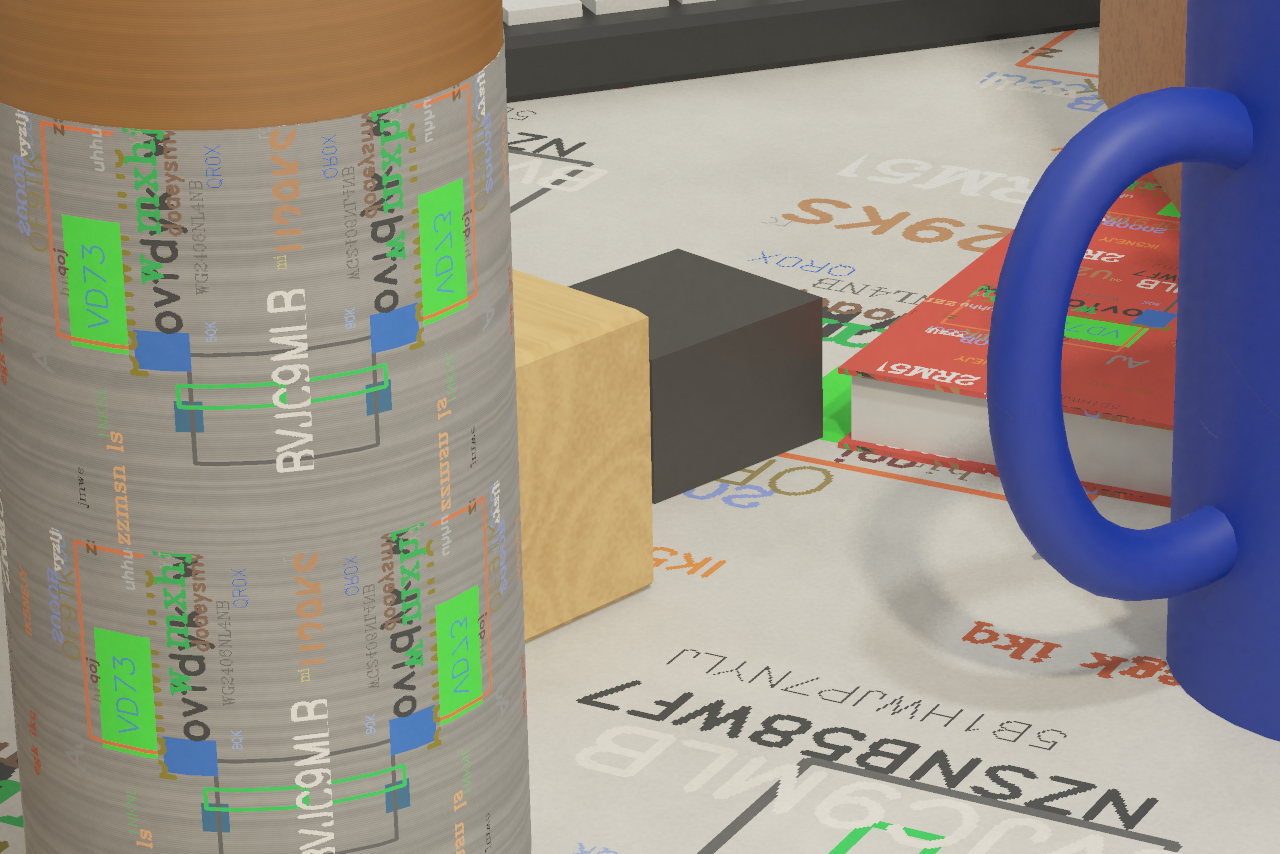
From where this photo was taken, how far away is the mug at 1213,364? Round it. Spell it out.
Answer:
Fifty-six centimetres
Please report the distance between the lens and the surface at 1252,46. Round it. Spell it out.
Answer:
Fifty-four centimetres
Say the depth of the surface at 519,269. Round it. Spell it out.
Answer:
Seventy-five centimetres
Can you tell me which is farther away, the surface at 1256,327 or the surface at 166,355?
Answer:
The surface at 1256,327
